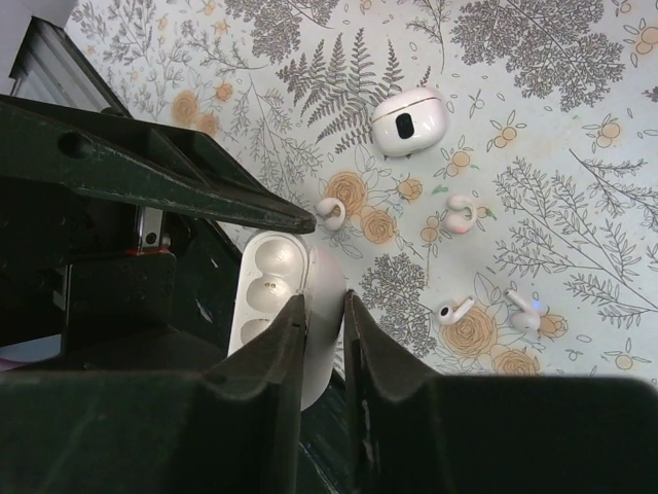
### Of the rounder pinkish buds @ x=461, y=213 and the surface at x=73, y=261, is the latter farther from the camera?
no

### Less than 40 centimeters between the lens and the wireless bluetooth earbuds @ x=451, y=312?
yes

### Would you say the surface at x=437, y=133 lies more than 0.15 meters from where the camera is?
yes

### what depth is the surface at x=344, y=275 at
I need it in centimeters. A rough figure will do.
35

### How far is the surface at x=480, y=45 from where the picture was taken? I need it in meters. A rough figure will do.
0.30

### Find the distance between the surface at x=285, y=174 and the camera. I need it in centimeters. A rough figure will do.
37

